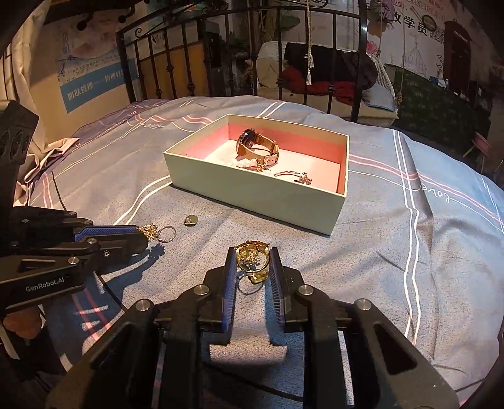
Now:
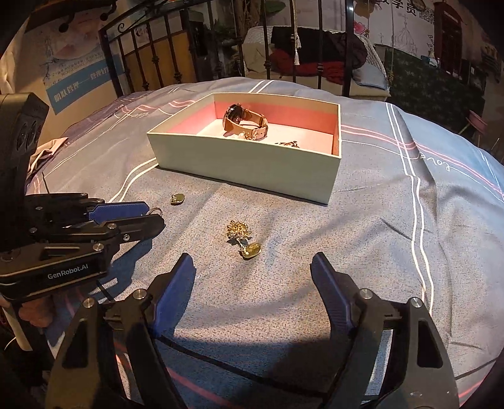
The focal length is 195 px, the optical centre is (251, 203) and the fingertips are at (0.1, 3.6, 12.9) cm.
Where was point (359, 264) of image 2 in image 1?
[353, 293]
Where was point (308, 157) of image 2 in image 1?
[315, 194]
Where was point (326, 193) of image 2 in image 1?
[329, 225]
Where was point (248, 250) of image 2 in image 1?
[256, 275]
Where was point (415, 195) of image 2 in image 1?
[413, 228]
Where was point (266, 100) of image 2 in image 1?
[278, 126]
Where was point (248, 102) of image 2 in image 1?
[261, 127]
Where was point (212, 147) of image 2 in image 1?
[227, 176]
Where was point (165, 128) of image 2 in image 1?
[181, 149]
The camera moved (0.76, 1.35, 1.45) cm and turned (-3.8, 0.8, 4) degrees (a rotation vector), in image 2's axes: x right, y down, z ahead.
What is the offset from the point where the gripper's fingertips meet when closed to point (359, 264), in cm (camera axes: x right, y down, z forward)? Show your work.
Same point in image 1: (353, 293)
Lens distortion: too large to triangulate
Estimated depth ≈ 11.1 cm
Right of the camera ≈ 7.3 cm
Down from the camera ≈ 4.1 cm
From the fingertips = (right, down, depth) - fingertips = (7.3, 4.1, 11.1) - (0.1, 3.6, 12.9) = (7.2, 0.5, -1.8) cm
Between the fingers? no
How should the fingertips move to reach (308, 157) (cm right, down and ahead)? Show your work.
Same point in image 1: (315, 194)
Lens distortion: too large to triangulate
Estimated depth ≈ 13.6 cm
Right of the camera ≈ 4.2 cm
Down from the camera ≈ -3.4 cm
From the fingertips = (right, down, depth) - fingertips = (4.2, -3.4, 13.6) - (0.1, 3.6, 12.9) = (4.1, -7.0, 0.7) cm
Between the fingers? no
